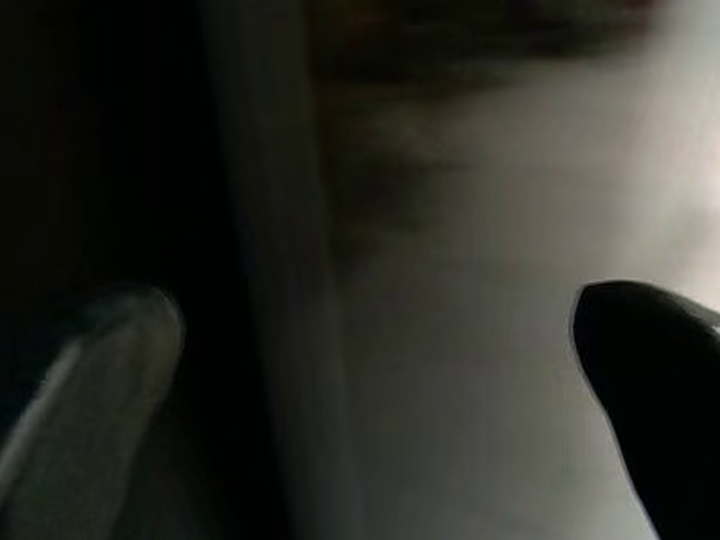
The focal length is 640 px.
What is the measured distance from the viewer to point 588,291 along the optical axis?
3.95 inches

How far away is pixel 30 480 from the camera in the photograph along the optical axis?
0.201 ft

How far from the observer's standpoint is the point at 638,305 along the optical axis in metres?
0.087

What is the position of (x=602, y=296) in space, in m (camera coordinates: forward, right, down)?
(0.095, 0.036, 0.004)

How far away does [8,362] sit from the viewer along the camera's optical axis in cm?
7.0

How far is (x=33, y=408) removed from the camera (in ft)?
0.209

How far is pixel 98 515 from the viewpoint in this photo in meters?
0.076

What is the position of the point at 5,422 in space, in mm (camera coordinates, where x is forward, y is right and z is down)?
(62, -34, 15)

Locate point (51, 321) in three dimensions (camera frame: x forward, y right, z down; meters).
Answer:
(0.079, -0.038, 0.006)

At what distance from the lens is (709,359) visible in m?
0.074

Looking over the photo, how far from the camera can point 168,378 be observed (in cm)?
10.2

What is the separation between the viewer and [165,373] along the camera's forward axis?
0.326 ft
